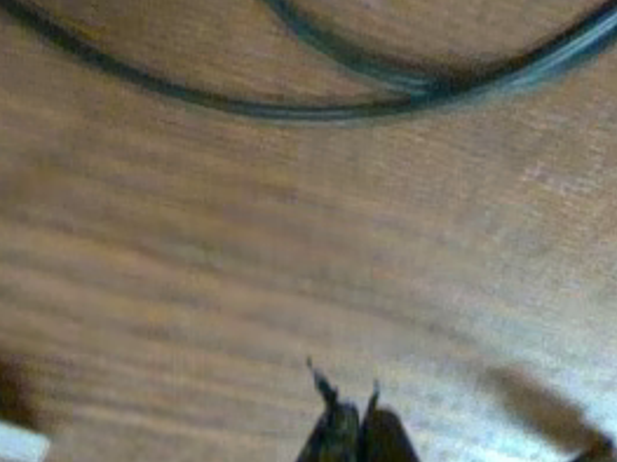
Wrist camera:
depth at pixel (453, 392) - 15.1 cm
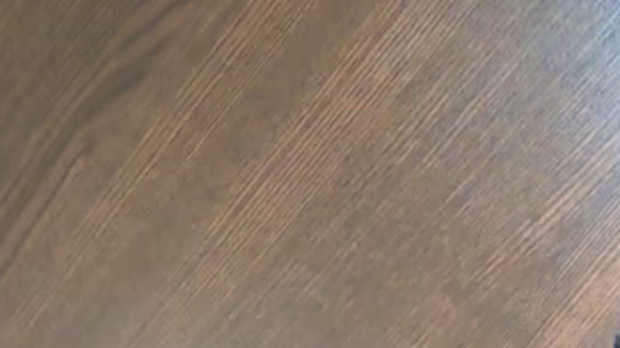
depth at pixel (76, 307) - 37.4 cm
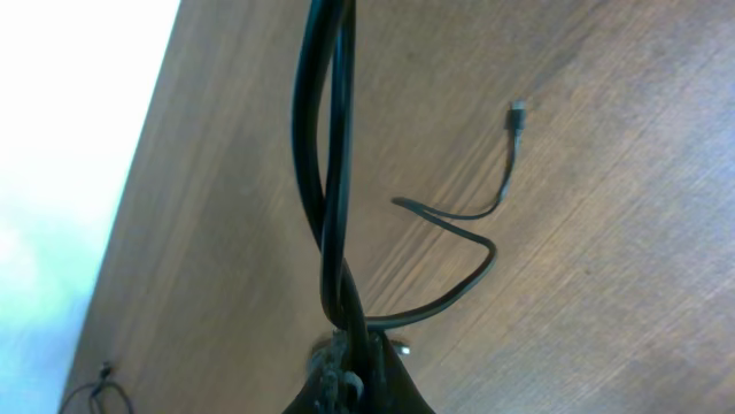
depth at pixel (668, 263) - 27.8 cm
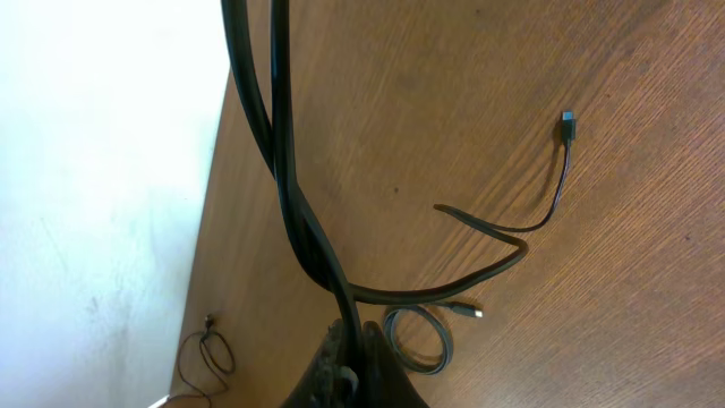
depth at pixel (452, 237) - 38.1 cm
